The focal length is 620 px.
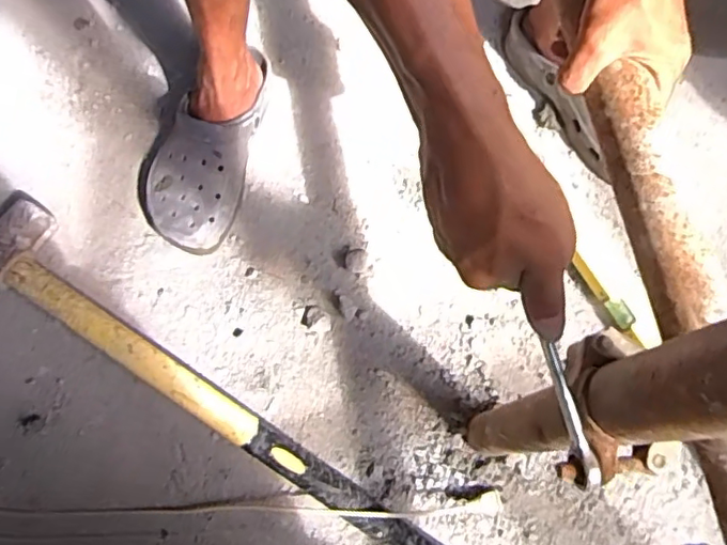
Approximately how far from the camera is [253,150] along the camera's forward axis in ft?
2.603

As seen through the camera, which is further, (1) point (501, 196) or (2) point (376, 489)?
(2) point (376, 489)

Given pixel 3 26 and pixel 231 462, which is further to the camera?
pixel 3 26

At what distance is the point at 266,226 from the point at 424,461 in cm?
33.7

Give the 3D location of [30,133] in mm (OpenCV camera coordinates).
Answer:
(-429, -180, 793)

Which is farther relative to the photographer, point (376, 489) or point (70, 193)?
point (70, 193)

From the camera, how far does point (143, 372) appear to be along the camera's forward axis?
681 millimetres

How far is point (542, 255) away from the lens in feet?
0.998

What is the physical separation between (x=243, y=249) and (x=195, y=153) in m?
0.128

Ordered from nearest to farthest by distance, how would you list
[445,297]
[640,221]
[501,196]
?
[501,196] → [640,221] → [445,297]

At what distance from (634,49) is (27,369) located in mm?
688

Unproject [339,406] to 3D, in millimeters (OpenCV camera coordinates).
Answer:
(-28, 153, 712)

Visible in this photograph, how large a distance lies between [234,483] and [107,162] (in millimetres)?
427

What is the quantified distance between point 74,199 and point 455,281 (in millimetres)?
484

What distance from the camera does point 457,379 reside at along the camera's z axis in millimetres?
726

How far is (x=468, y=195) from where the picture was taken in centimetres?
29.6

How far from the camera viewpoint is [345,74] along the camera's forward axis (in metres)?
0.841

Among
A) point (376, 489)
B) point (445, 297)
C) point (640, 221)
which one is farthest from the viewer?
point (445, 297)

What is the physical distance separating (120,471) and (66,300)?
200mm

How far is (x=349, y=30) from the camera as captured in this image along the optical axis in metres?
0.856

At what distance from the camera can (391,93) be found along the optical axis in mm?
837

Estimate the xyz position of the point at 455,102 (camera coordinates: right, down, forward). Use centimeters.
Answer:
(4.0, -7.3, 26.9)

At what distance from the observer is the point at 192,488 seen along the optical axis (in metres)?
0.677
